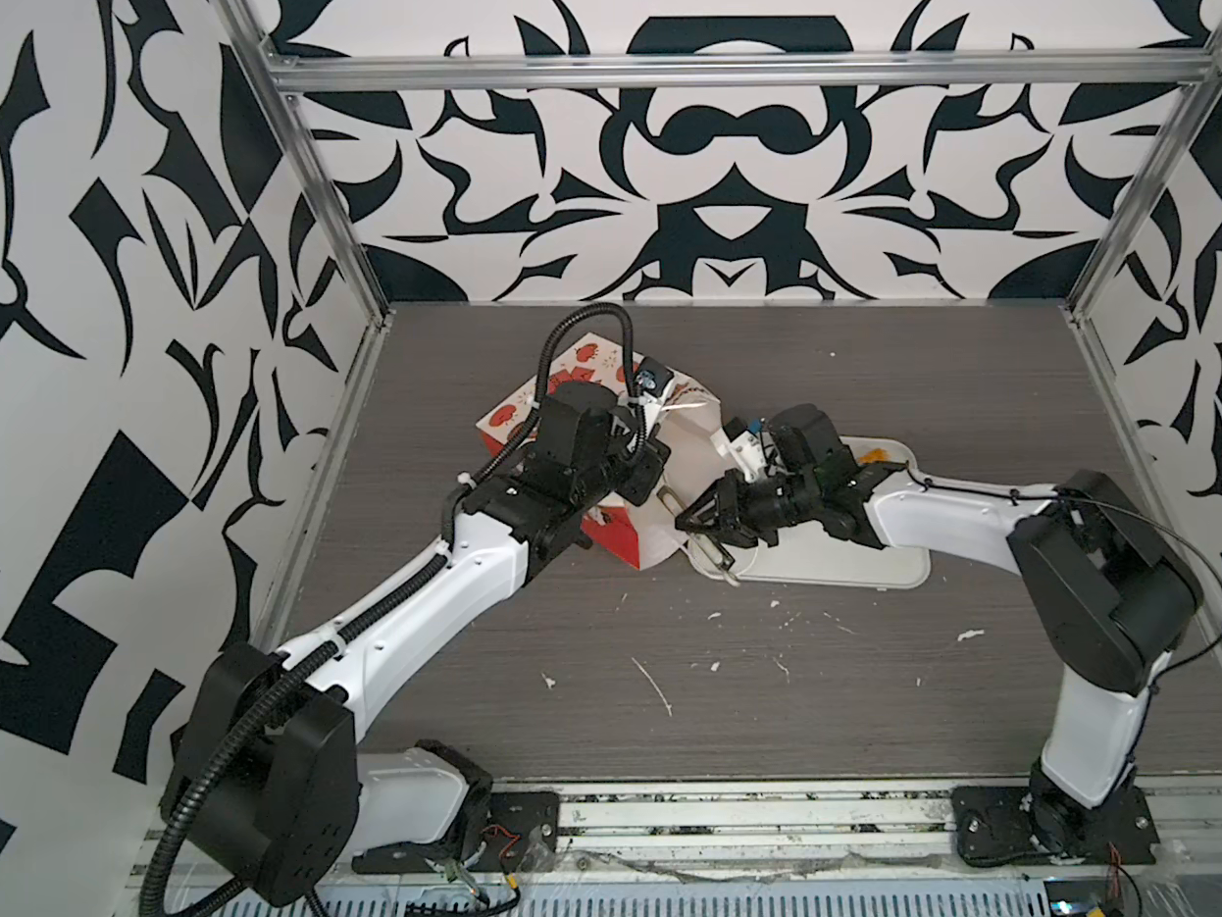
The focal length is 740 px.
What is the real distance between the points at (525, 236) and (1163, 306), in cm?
95.5
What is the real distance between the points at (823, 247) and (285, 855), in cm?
101.9
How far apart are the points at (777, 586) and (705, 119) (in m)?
0.633
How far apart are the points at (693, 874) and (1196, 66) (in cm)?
111.5
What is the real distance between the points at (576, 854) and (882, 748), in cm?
33.5
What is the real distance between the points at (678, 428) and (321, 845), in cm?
65.2
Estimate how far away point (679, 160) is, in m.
1.082
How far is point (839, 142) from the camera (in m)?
1.057
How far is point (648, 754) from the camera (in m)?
0.807
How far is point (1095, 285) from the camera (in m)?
1.216
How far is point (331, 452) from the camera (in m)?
1.109
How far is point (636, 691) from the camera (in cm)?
84.9
